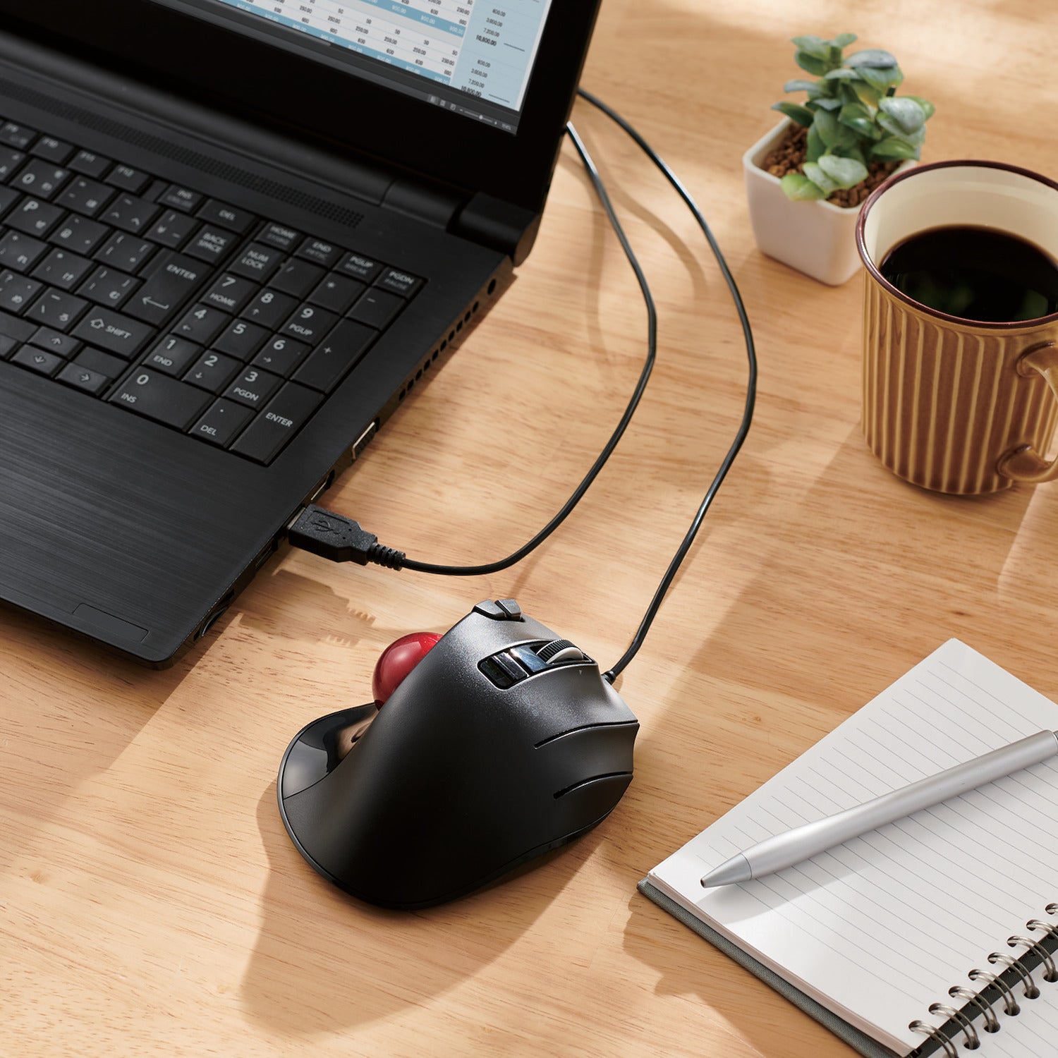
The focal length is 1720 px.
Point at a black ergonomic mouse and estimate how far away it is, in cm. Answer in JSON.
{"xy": [460, 764], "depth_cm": 49.8}
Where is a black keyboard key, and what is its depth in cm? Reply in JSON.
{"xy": [161, 399], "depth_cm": 59.3}
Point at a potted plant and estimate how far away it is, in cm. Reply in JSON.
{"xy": [829, 156], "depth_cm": 63.3}
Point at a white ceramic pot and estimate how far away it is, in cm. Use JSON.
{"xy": [799, 221], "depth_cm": 66.9}
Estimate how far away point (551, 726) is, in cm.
50.9
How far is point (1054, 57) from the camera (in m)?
0.802
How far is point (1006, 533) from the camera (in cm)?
61.1
